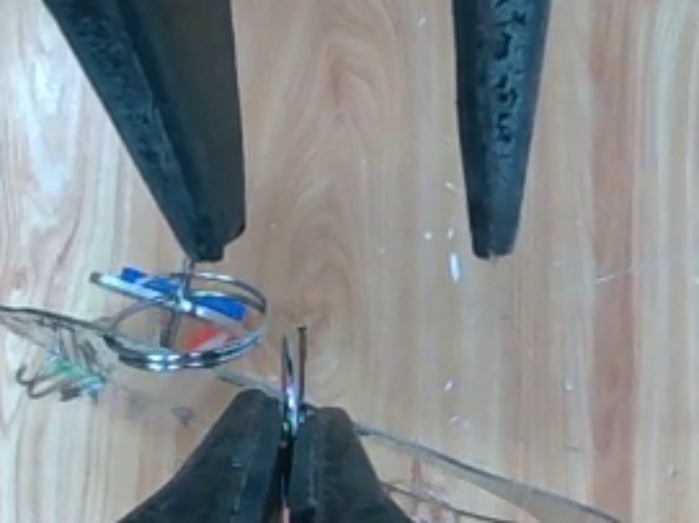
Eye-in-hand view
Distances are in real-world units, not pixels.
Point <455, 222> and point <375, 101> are 2 inches apart.
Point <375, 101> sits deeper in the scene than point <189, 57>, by 10 inches.
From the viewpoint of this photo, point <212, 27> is 5 inches away.
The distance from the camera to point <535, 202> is 14 inches.
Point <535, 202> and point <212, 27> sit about 10 inches from each other.
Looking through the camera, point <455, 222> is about 14 inches away.
